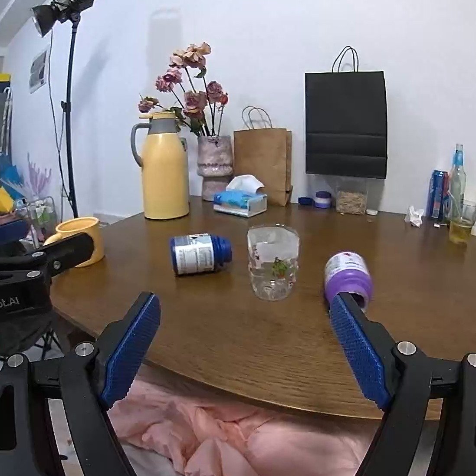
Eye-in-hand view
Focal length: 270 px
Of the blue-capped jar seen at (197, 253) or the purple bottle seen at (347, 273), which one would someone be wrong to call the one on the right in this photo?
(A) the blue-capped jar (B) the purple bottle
A
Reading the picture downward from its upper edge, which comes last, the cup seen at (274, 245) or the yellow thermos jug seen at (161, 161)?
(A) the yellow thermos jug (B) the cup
B
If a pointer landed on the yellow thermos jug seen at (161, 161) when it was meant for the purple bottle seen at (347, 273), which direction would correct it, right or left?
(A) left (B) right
B
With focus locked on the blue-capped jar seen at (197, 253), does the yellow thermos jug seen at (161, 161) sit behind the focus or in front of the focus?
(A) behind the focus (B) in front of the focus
A
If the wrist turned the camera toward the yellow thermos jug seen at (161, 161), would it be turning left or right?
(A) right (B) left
B
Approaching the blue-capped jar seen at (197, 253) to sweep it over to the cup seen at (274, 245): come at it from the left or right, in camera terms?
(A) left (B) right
A
